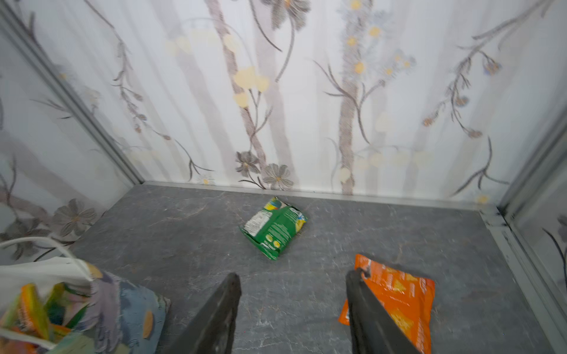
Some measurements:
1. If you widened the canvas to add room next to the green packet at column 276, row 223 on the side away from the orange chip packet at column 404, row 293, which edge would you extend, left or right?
Left
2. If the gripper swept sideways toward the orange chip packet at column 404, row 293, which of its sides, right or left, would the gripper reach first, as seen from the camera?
Left
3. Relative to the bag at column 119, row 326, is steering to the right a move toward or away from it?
Away from
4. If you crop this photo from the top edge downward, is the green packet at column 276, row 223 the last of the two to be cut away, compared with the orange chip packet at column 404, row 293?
No
